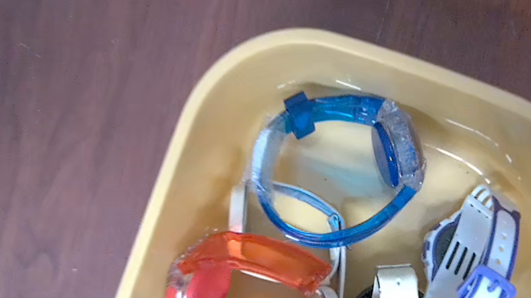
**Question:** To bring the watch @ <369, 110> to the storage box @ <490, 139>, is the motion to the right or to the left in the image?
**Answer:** right

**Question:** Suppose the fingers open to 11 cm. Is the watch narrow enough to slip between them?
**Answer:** yes

